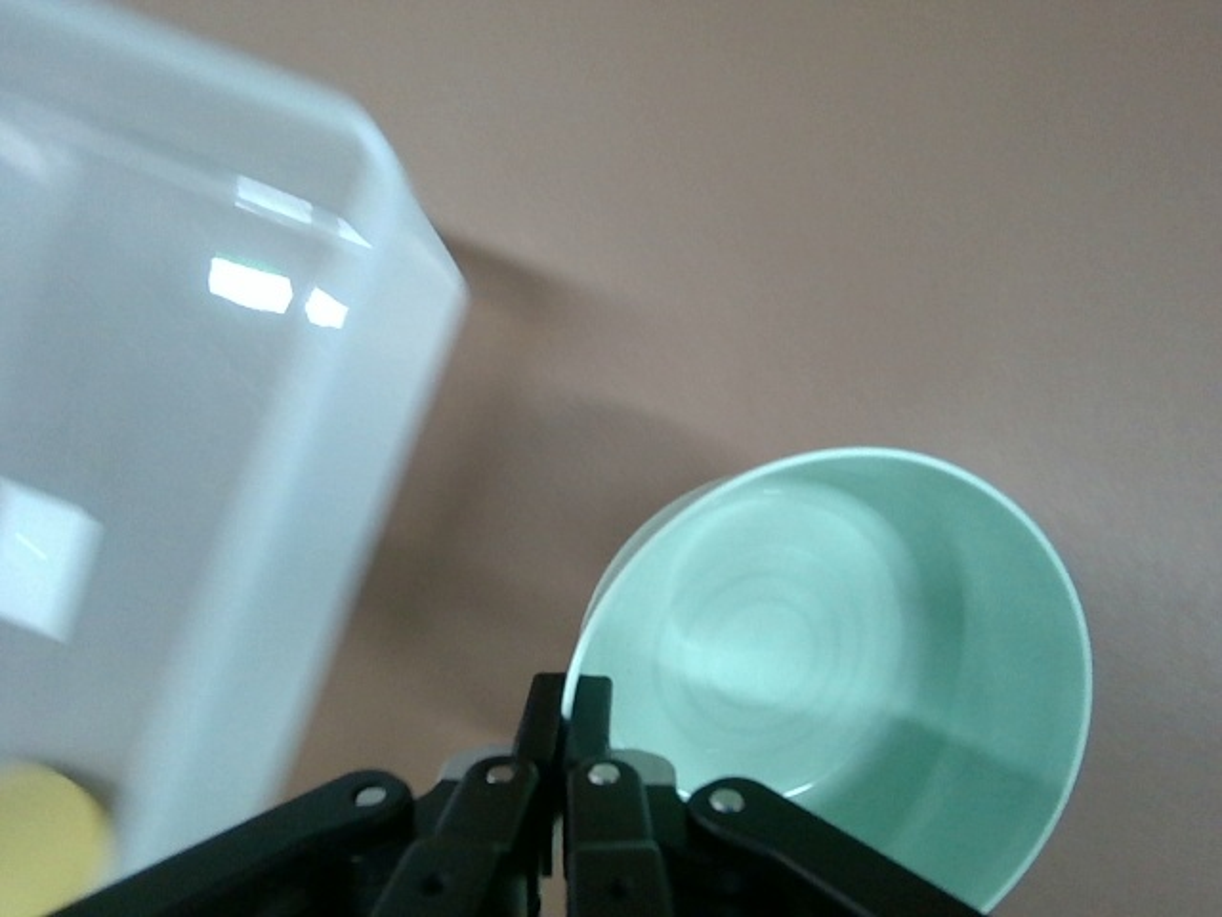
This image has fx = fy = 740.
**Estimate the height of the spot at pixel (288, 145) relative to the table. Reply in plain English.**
It's 0.8 inches up.

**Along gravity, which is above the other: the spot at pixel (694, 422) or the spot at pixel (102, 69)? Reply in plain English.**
It's the spot at pixel (102, 69).

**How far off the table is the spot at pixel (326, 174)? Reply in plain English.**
Its height is 0.6 inches.

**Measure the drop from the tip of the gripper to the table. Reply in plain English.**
The drop is 3.4 inches.

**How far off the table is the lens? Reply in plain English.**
It's 9.8 inches up.

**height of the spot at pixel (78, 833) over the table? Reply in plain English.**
Its height is 0.7 inches.

